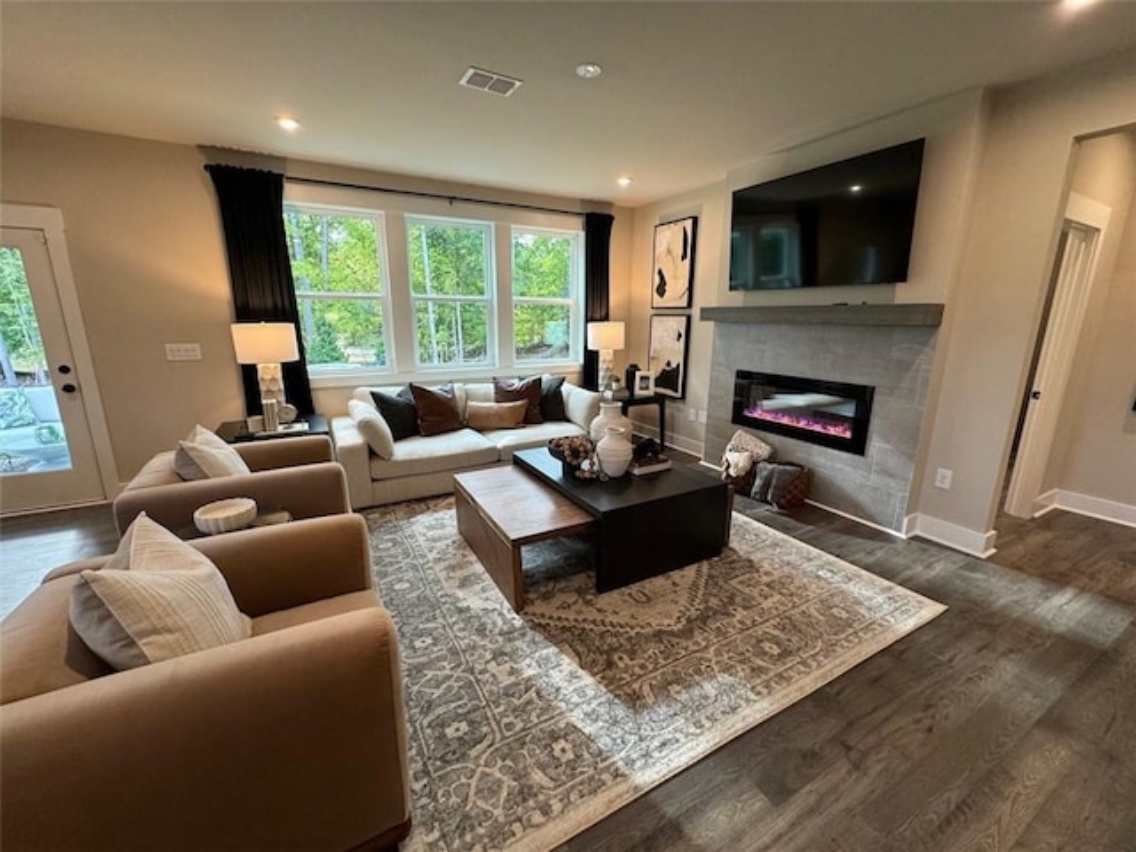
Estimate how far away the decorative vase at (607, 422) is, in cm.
261.9
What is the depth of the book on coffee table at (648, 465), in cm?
267.1
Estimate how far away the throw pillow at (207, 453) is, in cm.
201.8
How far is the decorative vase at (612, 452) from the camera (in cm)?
254.3
